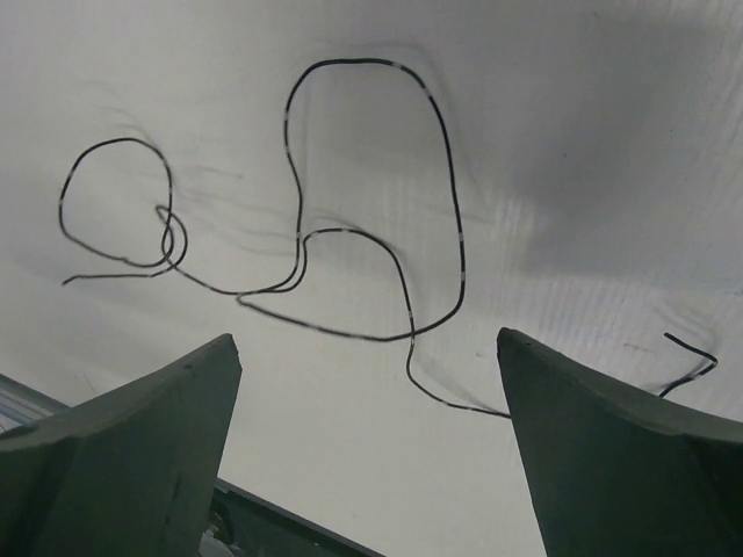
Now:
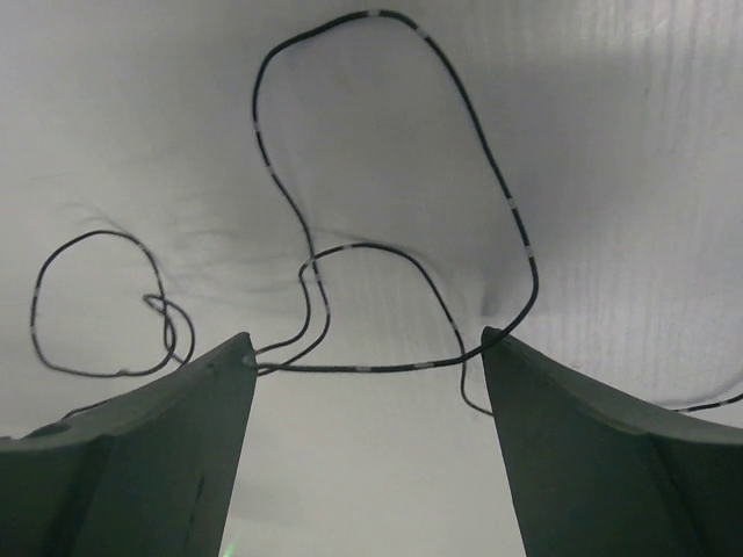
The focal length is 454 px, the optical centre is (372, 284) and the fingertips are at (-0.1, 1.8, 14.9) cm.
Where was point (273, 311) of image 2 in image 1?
[254, 251]
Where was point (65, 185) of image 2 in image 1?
[117, 93]
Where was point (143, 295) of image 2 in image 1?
[155, 204]
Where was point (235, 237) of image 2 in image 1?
[241, 184]
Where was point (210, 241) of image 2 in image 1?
[220, 180]
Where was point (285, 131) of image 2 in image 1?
[307, 125]
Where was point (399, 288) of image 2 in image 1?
[372, 269]
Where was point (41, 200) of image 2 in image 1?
[95, 99]
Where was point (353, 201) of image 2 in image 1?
[347, 192]
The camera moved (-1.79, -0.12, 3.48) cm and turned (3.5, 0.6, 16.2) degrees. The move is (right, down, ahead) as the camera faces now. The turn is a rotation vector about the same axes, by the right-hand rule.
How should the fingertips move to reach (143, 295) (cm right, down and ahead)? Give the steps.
Same point in image 1: (155, 204)
Lens distortion: small
With the camera's turn undone = (155, 204) rotated by (-3.5, -0.6, -16.2) degrees = (140, 296)
Parallax in x = 140 − 143 = -3 px, too small to triangulate
Estimated depth ≈ 19.0 cm
Right of the camera = (x − centre x) × depth / focal length = (143 − 372) × 19.0 / 454 = -9.6 cm
Down from the camera = (y − centre y) × depth / focal length = (295 − 284) × 19.0 / 454 = 0.5 cm
From the fingertips = (right, down, depth) − fingertips = (-9.6, 0.5, 19.0) − (-0.1, 1.8, 14.9) = (-9.5, -1.3, 4.1) cm
Would closing now pinch that exact spot? no
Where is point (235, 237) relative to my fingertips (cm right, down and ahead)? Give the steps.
Same point in image 1: (241, 184)
Lens distortion: small
With the camera's turn undone = (241, 184) rotated by (-3.5, -0.6, -16.2) degrees = (218, 253)
Parallax in x = 218 − 235 = -17 px
Pixels from centre = 218 − 372 = -154 px
Depth = (focal length × move right − pixels from centre × move ahead) / parallax = (454 × (-1.79) − (-154) × 3.48) / (-17) = (-812.66 − (-535.92)) / (-17) = -276.74 / (-17) = 16.3 cm
Right of the camera = (x − centre x) × depth / focal length = (235 − 372) × 16.3 / 454 = -4.9 cm
Down from the camera = (y − centre y) × depth / focal length = (237 − 284) × 16.3 / 454 = -1.7 cm
From the fingertips = (right, down, depth) − fingertips = (-4.9, -1.7, 16.3) − (-0.1, 1.8, 14.9) = (-4.8, -3.5, 1.4) cm
Would closing now pinch that exact spot? no
